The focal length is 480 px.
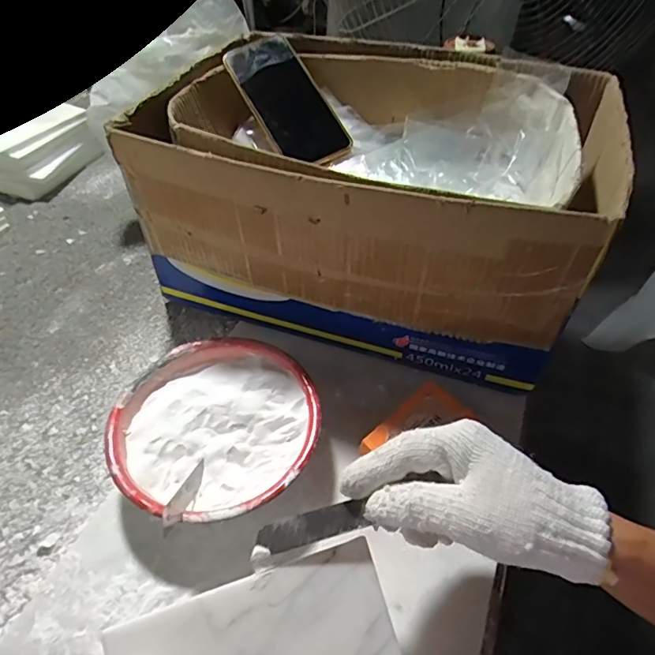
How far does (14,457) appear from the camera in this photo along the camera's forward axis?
1.436ft

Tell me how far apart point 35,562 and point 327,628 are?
0.814ft

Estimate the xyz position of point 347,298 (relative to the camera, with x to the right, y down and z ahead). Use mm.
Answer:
(18, -26, 438)

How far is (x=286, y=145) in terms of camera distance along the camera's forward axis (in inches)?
19.89

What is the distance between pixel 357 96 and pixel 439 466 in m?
0.444

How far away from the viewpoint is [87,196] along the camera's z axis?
71.5 cm

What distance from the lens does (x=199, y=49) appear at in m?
0.570

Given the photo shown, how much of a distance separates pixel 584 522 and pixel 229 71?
1.730ft

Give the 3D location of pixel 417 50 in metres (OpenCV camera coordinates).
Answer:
(0.103, -0.316, 0.553)

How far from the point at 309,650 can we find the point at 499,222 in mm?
293

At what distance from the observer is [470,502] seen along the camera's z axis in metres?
0.264

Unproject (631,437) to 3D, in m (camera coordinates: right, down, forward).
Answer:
(0.777, 0.281, 1.236)

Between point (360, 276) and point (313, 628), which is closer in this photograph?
point (313, 628)

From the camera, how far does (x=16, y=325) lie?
0.546m

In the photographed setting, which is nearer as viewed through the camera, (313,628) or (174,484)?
(313,628)

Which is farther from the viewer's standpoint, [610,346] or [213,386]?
[610,346]

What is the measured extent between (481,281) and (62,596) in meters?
0.389

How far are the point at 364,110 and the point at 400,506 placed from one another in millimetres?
461

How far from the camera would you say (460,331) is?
42.5cm

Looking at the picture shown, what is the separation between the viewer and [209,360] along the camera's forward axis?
45.3cm

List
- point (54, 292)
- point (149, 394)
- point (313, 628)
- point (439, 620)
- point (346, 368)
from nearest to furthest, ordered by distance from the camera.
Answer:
point (313, 628)
point (439, 620)
point (149, 394)
point (346, 368)
point (54, 292)

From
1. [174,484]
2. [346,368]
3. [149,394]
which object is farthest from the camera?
[346,368]

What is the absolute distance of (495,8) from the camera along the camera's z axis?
1.015 m
